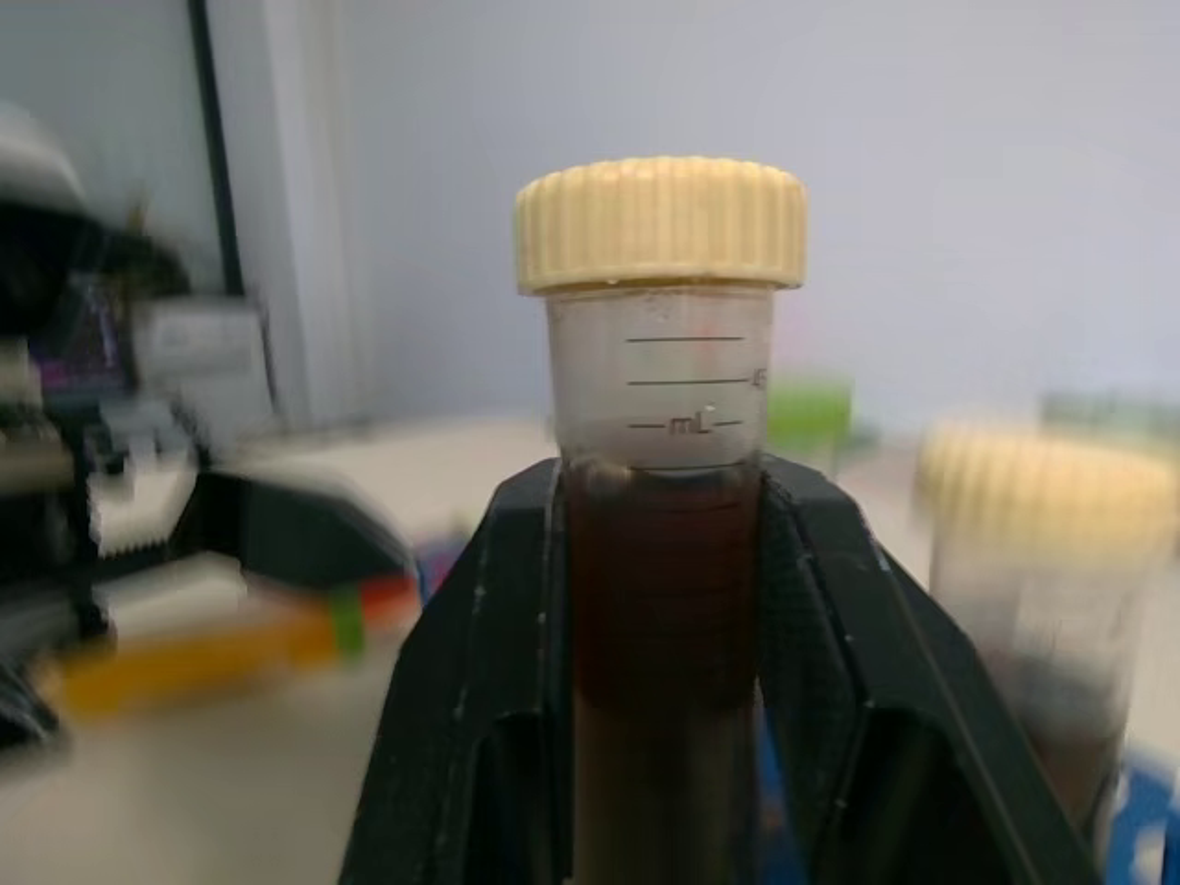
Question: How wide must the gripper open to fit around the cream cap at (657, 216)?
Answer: 11 millimetres.

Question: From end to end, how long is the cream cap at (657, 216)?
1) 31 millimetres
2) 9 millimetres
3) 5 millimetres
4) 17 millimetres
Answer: 1

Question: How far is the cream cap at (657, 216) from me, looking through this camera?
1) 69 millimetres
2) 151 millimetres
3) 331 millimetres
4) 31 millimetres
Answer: 1

